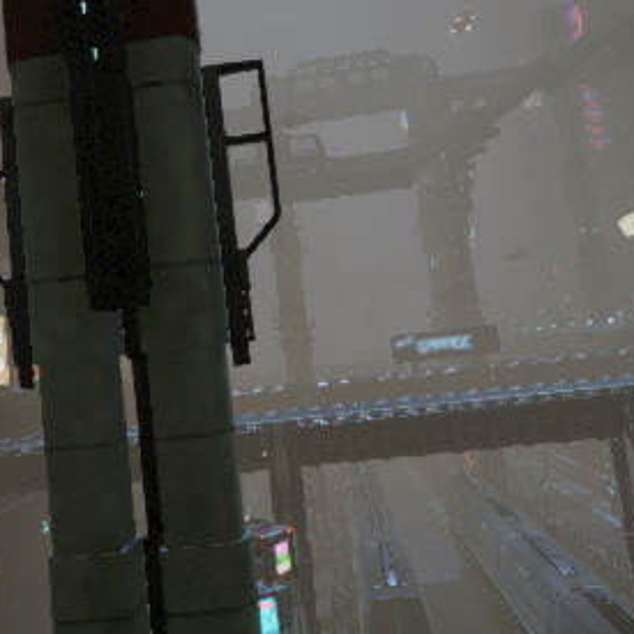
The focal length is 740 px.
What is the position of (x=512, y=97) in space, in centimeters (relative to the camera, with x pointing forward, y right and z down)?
(6367, 1630, -1880)

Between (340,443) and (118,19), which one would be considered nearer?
(118,19)

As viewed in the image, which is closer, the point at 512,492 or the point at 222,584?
the point at 222,584

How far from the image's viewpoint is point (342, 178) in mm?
64105

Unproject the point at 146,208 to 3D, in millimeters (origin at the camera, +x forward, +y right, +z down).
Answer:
(7816, -1882, -1194)

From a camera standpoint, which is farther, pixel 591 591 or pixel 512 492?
pixel 512 492

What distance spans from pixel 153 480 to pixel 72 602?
147 centimetres

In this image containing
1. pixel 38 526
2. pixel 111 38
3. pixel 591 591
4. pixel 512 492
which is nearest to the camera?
pixel 111 38

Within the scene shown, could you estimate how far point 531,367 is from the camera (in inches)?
2282

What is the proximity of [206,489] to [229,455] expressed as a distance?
0.43 meters

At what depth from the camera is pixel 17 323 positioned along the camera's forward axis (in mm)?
8086

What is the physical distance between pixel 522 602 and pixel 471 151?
38629 millimetres

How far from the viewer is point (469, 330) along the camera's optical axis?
55.9 m

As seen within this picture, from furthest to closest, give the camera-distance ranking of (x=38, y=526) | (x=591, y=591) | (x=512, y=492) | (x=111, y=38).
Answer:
(x=512, y=492) > (x=38, y=526) > (x=591, y=591) > (x=111, y=38)

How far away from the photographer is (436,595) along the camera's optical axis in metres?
47.3

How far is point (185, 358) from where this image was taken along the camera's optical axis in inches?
307

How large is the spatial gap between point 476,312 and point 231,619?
6251 centimetres

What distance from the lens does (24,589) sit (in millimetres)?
33235

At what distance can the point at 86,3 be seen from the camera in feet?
23.7

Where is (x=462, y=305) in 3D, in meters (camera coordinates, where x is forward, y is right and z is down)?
(68.28, 12.70, -1.27)

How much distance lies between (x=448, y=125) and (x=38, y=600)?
1901 inches

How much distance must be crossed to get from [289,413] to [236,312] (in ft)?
74.4

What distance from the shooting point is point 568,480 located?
72.7 m
